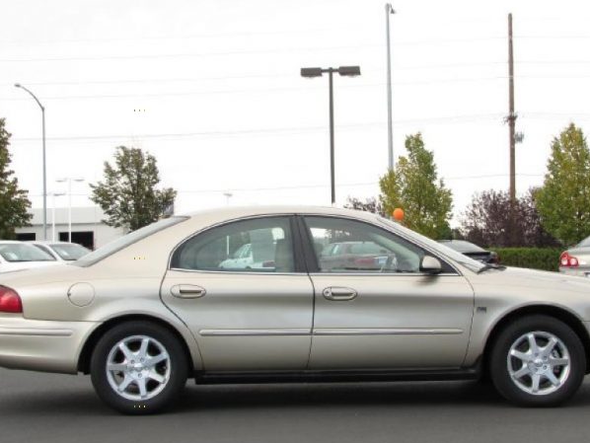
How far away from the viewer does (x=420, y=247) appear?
778cm

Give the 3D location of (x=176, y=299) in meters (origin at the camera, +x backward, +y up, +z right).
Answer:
(-7.52, -0.57, -0.86)

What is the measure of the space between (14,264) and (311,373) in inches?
564

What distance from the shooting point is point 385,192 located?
38.0 meters

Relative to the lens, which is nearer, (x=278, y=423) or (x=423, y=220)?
(x=278, y=423)

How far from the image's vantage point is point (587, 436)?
6596 mm

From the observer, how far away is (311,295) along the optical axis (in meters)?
7.54

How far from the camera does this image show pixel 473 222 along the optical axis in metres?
44.9

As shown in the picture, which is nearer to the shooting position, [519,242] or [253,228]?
[253,228]

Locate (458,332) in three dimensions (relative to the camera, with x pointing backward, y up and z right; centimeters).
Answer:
(-756, -82, 121)

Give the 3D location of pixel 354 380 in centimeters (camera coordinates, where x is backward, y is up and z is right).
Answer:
(-764, -118, 44)

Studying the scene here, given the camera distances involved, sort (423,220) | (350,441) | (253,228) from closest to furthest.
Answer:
(350,441), (253,228), (423,220)

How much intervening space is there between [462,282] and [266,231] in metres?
1.52

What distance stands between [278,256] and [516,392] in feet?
6.67

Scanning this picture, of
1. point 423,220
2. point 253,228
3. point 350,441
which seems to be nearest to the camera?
point 350,441

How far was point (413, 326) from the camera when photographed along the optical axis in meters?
7.55

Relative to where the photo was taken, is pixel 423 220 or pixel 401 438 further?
pixel 423 220

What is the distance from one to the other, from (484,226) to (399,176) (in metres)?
7.48

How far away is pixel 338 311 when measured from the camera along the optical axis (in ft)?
24.7

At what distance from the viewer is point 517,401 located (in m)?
7.57

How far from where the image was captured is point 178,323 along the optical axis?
24.6ft

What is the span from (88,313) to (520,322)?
3.17 meters

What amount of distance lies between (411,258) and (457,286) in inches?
16.1
